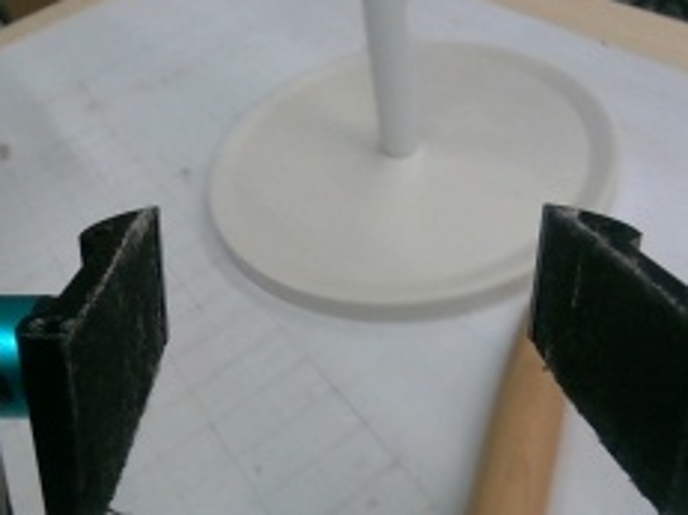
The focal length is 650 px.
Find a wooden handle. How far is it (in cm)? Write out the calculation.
Pixel: (516, 465)
Edges: (485, 453), (551, 469)
Apparent size = √((551 − 485)² + (469 − 453)²) = 68 px
True size ≈ 2.0 cm
Depth = focal length × true size ÷ apparent size = 650 × 2.0 ÷ 68 = 19.1 cm
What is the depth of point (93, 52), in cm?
53.1
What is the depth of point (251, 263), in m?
0.304
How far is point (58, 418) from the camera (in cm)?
6.8
